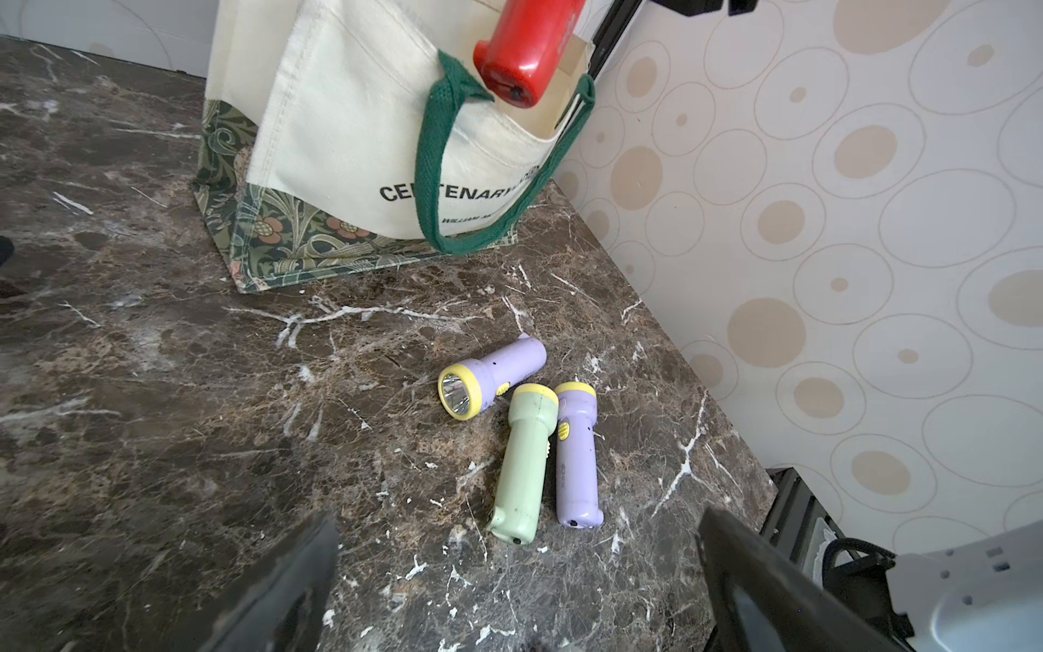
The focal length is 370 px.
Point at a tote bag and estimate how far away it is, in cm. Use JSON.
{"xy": [367, 164], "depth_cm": 24.4}
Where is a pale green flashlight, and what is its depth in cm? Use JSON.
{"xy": [534, 403], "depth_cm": 32.7}
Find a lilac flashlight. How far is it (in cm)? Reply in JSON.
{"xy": [472, 381], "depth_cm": 30.2}
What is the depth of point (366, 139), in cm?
23.3
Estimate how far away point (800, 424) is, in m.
0.563
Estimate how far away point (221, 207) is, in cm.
30.9
